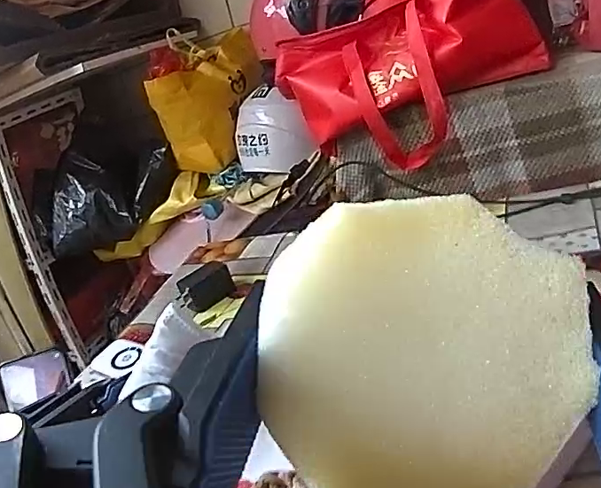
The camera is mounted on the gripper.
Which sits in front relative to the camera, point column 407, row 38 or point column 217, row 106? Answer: Point column 407, row 38
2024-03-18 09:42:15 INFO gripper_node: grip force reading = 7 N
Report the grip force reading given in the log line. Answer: 7 N
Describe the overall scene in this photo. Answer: A dark gripper holds a pale yellow, spongy block in front of a cluttered indoor area. Behind it are a red bag with handles, a yellow bag, a white helmet with dark lettering and black plastic bags. A plaid surface, a black adapter and a phone-like device are also in view.
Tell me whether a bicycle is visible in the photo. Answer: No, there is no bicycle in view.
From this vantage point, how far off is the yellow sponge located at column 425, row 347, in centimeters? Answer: 9.3 cm
